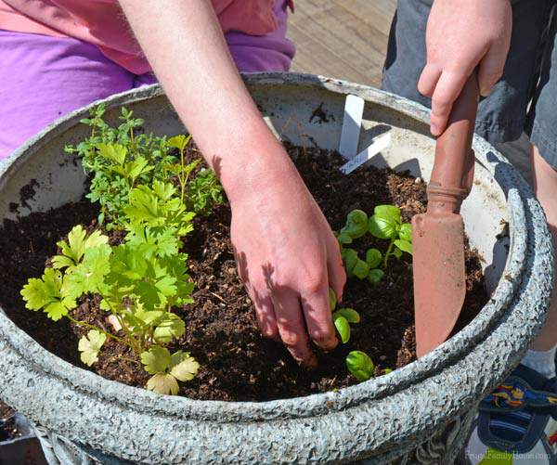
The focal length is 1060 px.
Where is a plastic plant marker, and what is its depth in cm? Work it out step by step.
Location: (351, 126)
Opposite edges: (346, 159), (356, 96)
Size in the image = sqrt((356 - 346)**2 + (159 - 96)**2) = 64 px
Actual size ~ 6.8 cm
Distance from the camera = focal length * actual size / size in the image = 1060 * 6.8 / 64 = 112.6 cm
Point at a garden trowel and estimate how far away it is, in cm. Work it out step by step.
Location: (446, 227)
Opposite edges: (426, 353), (473, 74)
Size in the image = sqrt((473 - 426)**2 + (353 - 74)**2) = 283 px
Actual size ~ 25.1 cm
Distance from the camera = focal length * actual size / size in the image = 1060 * 25.1 / 283 = 94.0 cm
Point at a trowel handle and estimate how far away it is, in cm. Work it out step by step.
Location: (455, 152)
Opposite edges: (444, 212), (475, 71)
Size in the image = sqrt((475 - 444)**2 + (212 - 71)**2) = 144 px
Actual size ~ 12.9 cm
Distance from the camera = focal length * actual size / size in the image = 1060 * 12.9 / 144 = 95.0 cm
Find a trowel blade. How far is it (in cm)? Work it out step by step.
Location: (436, 277)
Opposite edges: (431, 350), (440, 214)
Size in the image = sqrt((440 - 431)**2 + (350 - 214)**2) = 136 px
Actual size ~ 12.0 cm
Distance from the camera = focal length * actual size / size in the image = 1060 * 12.0 / 136 = 93.5 cm
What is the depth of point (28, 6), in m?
1.206
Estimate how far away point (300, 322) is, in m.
0.897
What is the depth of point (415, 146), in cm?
110.9
